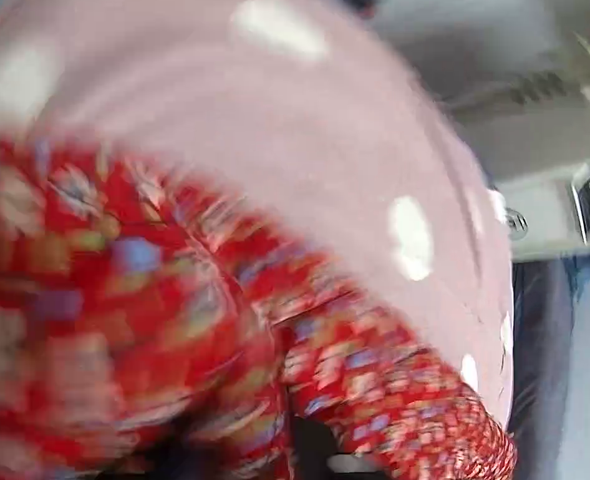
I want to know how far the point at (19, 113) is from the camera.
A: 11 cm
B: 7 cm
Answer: A
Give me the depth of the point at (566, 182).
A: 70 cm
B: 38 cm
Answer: A
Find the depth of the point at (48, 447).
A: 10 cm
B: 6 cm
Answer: B
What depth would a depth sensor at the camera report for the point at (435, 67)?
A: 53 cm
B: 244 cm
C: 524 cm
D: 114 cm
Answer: D
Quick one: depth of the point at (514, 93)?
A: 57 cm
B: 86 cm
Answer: B
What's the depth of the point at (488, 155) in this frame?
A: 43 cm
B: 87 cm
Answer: B
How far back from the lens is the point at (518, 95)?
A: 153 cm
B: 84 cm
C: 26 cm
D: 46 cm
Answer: B
